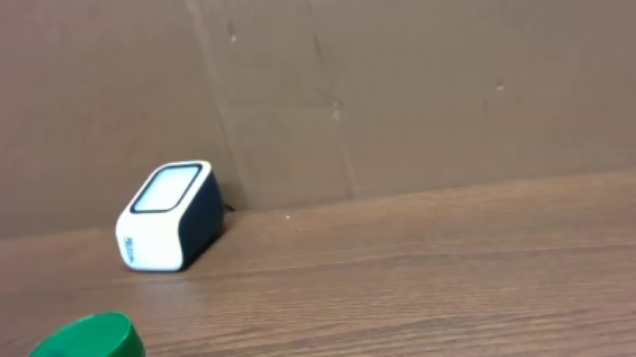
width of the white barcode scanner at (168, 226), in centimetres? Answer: About 11.6 cm across.
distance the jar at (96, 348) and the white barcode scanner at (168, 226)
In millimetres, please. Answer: Somewhere around 253 mm.
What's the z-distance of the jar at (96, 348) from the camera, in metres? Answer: Estimated at 0.313 m.
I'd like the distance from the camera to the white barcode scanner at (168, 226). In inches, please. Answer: 21.7 in.
